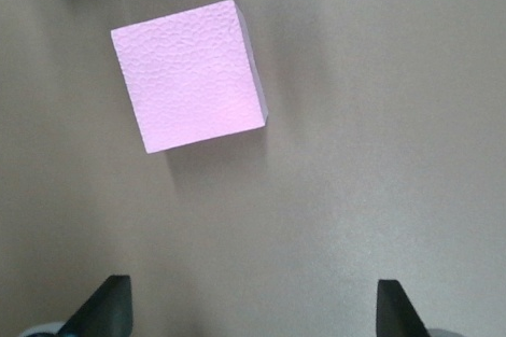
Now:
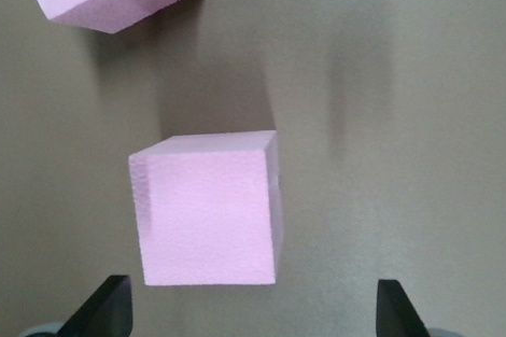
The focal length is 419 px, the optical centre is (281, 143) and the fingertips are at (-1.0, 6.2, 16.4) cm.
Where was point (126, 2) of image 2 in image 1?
out of view
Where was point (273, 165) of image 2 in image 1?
[243, 26]
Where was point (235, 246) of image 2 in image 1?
[222, 97]
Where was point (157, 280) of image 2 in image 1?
[156, 145]
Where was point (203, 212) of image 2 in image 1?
[187, 70]
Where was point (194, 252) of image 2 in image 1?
[185, 111]
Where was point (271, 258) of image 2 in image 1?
[258, 105]
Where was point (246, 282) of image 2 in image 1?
[238, 131]
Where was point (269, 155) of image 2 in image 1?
[239, 15]
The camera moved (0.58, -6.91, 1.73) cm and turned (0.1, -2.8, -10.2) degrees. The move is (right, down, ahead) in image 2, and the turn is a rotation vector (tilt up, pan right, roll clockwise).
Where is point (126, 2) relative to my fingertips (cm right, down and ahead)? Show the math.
Same point in image 1: out of view, so can't triangulate
Estimated depth ≈ 19.1 cm
Right of the camera = (x - centre x) * depth / focal length = (126 - 281) * 19.1 / 419 = -7.1 cm
Down from the camera = (y - centre y) * depth / focal length = (2 - 143) * 19.1 / 419 = -6.4 cm
Offset = (right, down, depth) - fingertips = (-7.1, -6.4, 19.1) - (-1.0, 6.2, 16.4) = (-6.1, -12.6, 2.7) cm
Would the fingertips close on that exact spot? no
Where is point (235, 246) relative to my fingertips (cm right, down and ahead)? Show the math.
Same point in image 1: (222, 97)
Lens distortion: small
Without the rotation = (222, 97) rotated by (-0.1, 2.8, 10.2) degrees = (252, 90)
Shift in y = 90 - 246 = -156 px
Pixels from centre = 90 - 143 = -53 px
Depth = (focal length * move down - pixels from centre * move ahead) / shift = (419 * (-6.91) - (-53) * 1.73) / (-156) = (-2895.29 - (-91.69)) / (-156) = -2803.6 / (-156) = 18.0 cm
Right of the camera = (x - centre x) * depth / focal length = (235 - 281) * 18.0 / 419 = -2.0 cm
Down from the camera = (y - centre y) * depth / focal length = (246 - 143) * 18.0 / 419 = 4.4 cm
Offset = (right, down, depth) - fingertips = (-2.0, 4.4, 18.0) - (-1.0, 6.2, 16.4) = (-1.0, -1.8, 1.6) cm
Would the fingertips close on that exact spot? no
